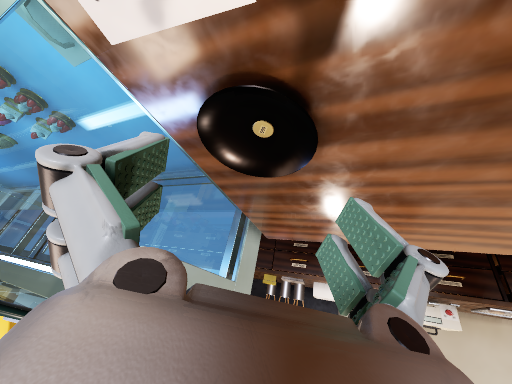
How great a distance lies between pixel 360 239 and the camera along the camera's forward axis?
10.7 cm

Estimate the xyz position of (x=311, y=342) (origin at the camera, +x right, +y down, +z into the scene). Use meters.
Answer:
(0.009, 0.025, 0.033)

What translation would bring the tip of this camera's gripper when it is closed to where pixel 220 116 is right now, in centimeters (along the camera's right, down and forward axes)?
(-4.1, -9.9, 11.2)

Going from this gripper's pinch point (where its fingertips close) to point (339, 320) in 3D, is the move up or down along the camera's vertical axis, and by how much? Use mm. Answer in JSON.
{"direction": "down", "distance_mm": 21}

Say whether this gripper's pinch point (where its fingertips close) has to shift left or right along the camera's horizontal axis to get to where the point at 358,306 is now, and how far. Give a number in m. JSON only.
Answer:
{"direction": "right", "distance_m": 0.054}

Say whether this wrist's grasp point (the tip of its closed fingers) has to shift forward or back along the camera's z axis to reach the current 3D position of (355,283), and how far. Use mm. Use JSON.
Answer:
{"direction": "back", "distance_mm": 27}

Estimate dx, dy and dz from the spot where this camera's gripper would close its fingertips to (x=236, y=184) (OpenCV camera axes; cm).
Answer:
(-3.5, -2.2, 25.2)

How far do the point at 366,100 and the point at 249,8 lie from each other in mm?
130

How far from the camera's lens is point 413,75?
168 millimetres

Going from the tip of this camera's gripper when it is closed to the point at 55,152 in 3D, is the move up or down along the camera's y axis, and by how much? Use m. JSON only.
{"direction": "up", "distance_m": 0.020}

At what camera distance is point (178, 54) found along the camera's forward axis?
190mm

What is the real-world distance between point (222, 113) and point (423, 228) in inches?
16.95

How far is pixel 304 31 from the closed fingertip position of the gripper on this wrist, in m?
0.142

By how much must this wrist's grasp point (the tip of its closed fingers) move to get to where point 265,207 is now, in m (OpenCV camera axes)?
(0.023, 0.027, 0.315)

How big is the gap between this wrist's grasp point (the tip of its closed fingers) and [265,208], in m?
0.322

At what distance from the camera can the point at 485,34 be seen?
0.454 feet

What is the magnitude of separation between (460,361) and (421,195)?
1.705 meters

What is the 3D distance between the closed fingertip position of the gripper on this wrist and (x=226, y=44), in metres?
0.146

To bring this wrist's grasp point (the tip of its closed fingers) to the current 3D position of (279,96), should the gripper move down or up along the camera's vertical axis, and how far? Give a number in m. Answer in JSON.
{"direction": "up", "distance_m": 0.100}

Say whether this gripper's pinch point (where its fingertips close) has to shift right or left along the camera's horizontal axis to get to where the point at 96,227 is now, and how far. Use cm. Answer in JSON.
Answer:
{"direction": "left", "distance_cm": 3.5}
